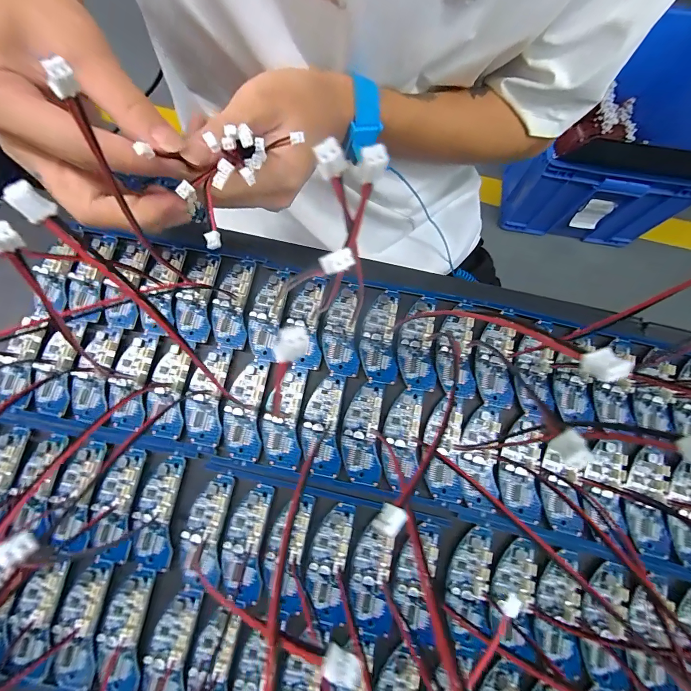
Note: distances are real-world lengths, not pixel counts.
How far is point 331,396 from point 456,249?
0.28 m

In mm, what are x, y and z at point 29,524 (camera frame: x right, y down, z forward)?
(-192, 109, 216)

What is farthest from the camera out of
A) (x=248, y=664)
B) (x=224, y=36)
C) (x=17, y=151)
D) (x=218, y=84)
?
(x=218, y=84)

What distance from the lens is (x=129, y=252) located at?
0.25m

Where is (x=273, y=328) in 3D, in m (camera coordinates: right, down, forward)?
(-0.049, -0.012, 0.240)

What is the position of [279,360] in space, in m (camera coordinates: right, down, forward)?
(-0.044, 0.010, 0.236)

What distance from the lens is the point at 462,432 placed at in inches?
8.64

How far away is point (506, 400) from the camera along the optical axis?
224mm

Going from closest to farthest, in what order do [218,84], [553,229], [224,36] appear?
1. [224,36]
2. [218,84]
3. [553,229]

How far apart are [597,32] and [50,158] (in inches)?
13.26

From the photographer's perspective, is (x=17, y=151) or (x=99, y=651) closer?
(x=17, y=151)

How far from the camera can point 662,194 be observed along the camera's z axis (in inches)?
33.56

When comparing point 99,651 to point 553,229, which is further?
point 553,229

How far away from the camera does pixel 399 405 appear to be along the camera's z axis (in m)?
0.23

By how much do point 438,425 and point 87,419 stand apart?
0.752ft

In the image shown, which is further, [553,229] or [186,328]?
[553,229]

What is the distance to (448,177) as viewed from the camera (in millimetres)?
404

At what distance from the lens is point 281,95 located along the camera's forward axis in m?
0.20

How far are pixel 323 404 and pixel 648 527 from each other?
0.689 ft

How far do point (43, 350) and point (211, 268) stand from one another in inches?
4.89

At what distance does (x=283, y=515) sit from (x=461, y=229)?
14.52 inches

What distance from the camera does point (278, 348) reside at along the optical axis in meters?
0.24

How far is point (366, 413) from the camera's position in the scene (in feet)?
0.73
